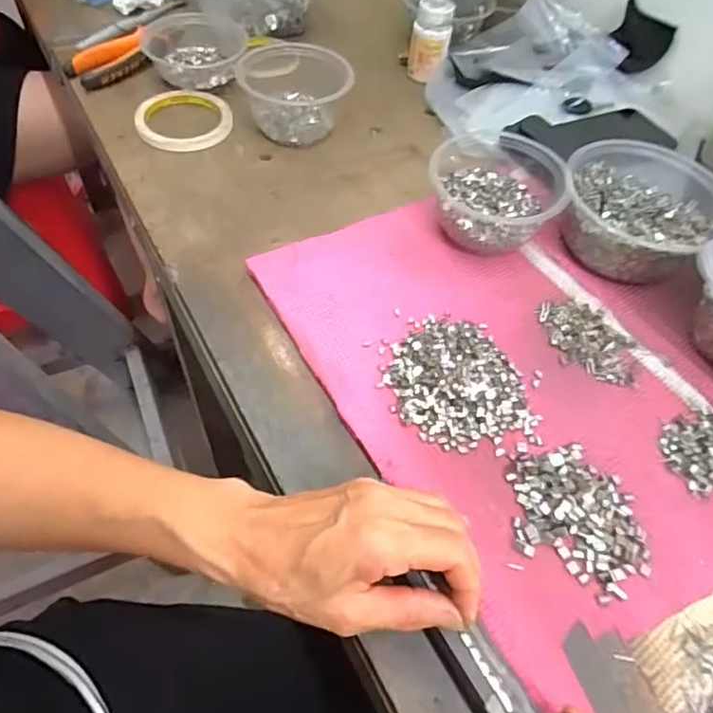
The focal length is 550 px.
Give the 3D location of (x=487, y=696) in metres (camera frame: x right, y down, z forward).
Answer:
(0.065, 0.167, 0.287)

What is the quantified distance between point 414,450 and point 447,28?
1.598 feet

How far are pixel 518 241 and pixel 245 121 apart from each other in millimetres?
325

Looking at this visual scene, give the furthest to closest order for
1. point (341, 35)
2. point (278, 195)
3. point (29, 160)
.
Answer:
1. point (29, 160)
2. point (341, 35)
3. point (278, 195)

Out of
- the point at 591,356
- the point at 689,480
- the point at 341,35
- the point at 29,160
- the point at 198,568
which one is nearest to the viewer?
the point at 198,568

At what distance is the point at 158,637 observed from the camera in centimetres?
48.0

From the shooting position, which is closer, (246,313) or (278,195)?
(246,313)

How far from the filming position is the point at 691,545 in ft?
1.17

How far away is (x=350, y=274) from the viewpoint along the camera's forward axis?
17.81 inches

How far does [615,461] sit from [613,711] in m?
0.14

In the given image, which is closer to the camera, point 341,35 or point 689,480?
point 689,480

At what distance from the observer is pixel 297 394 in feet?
1.34

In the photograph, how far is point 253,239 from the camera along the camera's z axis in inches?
18.92

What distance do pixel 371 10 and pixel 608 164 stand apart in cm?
38.9

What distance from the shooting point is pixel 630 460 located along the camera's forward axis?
38.3 cm

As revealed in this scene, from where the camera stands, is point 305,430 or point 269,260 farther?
point 269,260

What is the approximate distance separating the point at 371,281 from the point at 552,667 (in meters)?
0.28

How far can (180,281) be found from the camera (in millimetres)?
458

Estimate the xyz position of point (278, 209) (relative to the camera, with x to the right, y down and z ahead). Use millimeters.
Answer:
(-73, -138, 506)

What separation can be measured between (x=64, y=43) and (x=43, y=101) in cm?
23.9

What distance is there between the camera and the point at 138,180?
523 mm

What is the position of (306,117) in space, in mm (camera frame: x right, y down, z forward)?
(-52, -251, 563)

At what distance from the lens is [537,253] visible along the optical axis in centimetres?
48.2
